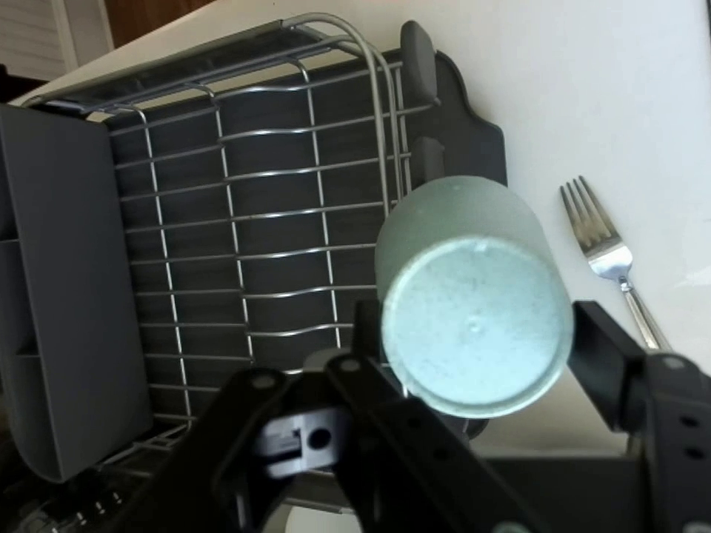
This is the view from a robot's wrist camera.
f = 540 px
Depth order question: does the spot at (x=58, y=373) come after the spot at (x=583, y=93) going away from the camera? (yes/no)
yes
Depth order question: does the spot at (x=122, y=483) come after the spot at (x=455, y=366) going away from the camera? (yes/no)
yes
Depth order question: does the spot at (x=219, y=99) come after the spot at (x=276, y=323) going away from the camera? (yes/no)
no
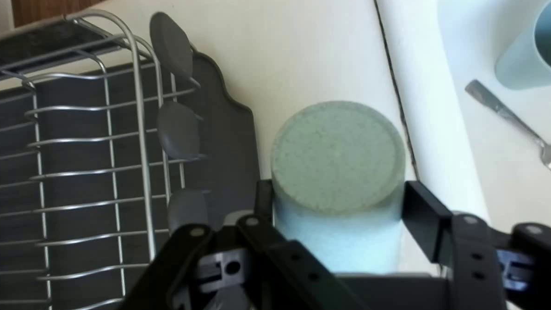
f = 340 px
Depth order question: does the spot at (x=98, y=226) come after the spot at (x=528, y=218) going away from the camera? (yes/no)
no
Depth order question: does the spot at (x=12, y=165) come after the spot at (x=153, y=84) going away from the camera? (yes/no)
yes
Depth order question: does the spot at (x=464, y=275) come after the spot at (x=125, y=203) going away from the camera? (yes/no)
no
